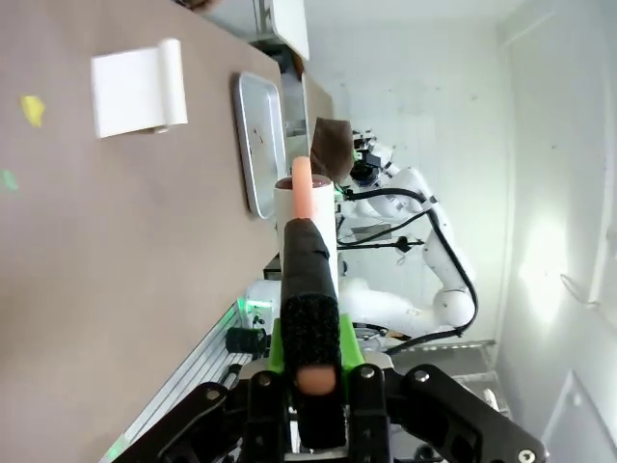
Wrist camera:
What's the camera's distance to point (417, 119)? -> 3.53 metres
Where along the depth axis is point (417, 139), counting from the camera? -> 3.62 metres
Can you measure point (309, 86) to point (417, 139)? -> 1.96 metres
